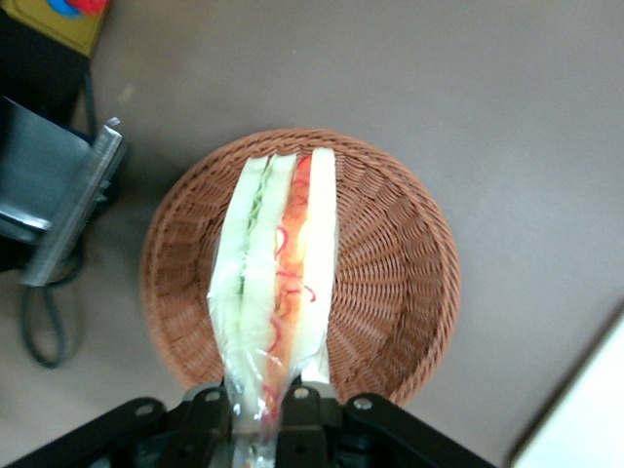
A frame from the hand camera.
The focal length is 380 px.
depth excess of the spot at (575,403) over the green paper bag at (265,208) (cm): not found
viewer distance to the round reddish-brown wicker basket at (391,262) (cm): 38.4
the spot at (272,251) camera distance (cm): 14.2
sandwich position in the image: (279,262)
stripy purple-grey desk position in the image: no stripy purple-grey desk in this image
